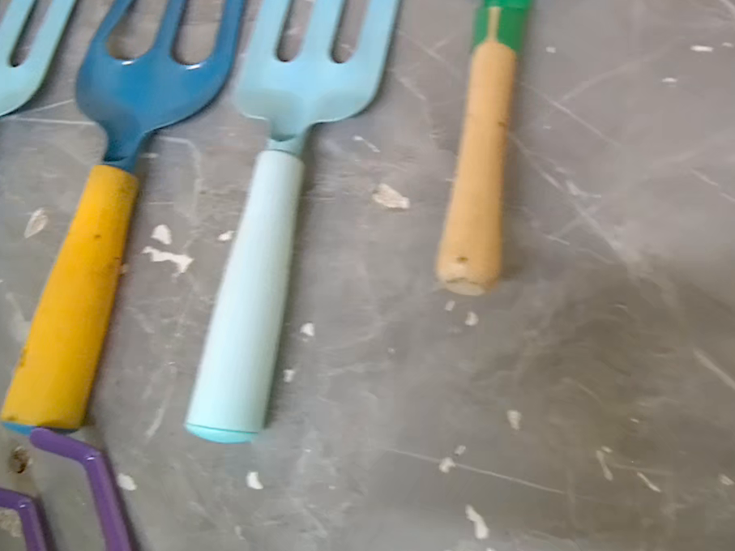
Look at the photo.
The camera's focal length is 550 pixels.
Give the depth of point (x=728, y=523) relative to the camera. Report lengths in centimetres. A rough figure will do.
16 cm

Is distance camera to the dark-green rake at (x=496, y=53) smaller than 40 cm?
yep

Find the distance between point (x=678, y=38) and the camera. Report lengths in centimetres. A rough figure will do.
21 cm

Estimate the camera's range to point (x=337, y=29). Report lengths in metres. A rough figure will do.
0.26 m

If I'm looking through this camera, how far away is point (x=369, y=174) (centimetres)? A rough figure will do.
24 cm

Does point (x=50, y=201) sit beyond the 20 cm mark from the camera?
yep

